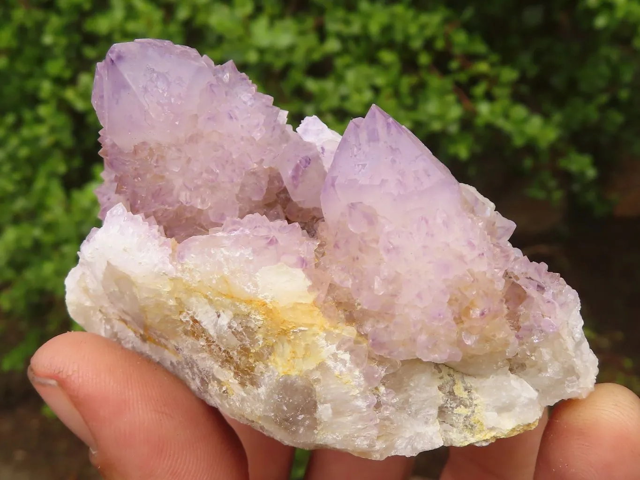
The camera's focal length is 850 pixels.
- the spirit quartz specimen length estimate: 8.3 centimetres.
